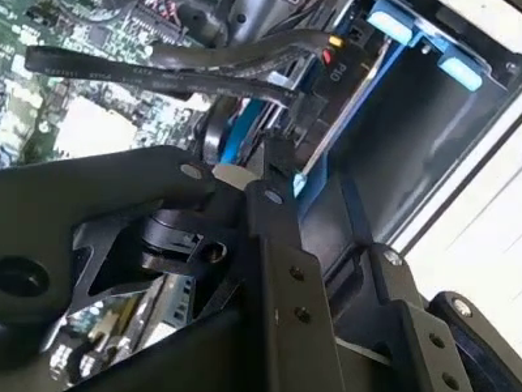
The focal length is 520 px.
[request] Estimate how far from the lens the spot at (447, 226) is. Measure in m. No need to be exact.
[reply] 0.39 m.
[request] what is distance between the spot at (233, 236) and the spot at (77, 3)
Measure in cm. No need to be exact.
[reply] 27 cm.
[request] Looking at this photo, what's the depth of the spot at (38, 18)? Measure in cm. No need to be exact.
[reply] 33 cm.
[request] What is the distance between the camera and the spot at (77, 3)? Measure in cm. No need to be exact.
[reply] 32 cm.
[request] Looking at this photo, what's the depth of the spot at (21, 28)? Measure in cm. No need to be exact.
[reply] 33 cm.
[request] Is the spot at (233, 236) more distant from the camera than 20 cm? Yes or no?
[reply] No.
